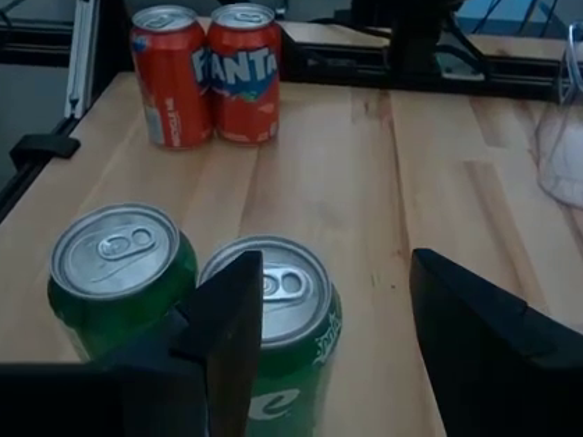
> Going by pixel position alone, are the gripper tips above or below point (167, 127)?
below
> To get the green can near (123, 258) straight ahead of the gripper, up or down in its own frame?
down
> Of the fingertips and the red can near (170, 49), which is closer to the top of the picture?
the red can near (170, 49)
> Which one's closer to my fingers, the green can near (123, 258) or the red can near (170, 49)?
the green can
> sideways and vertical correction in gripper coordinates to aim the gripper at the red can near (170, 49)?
left by 107 mm, then up by 33 mm
